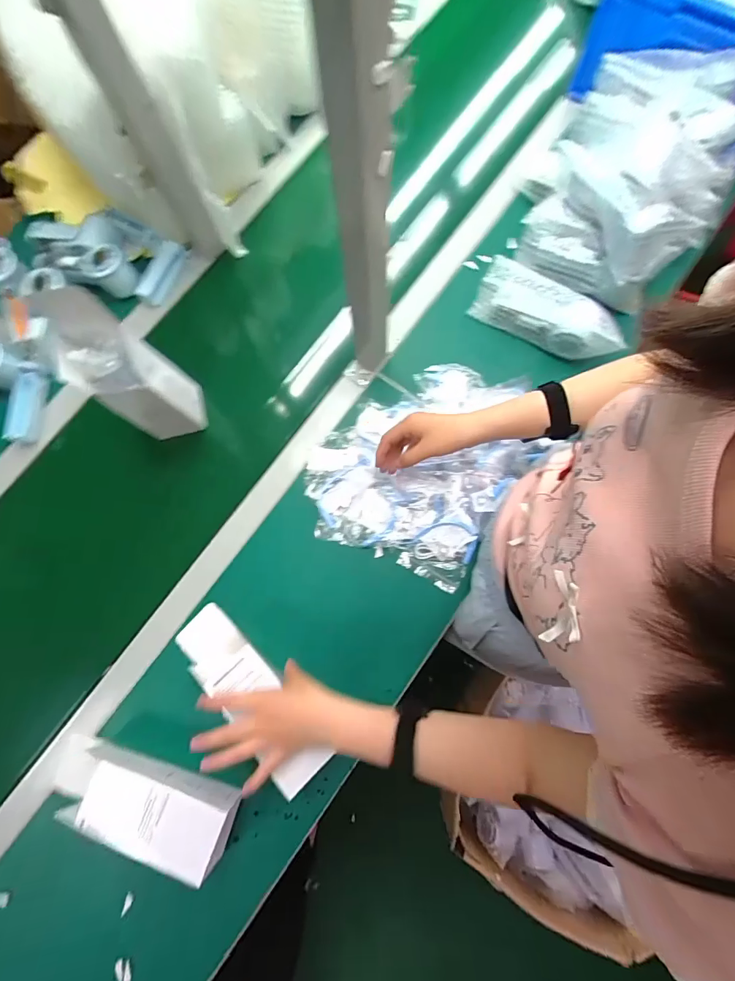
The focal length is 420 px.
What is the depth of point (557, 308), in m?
0.579
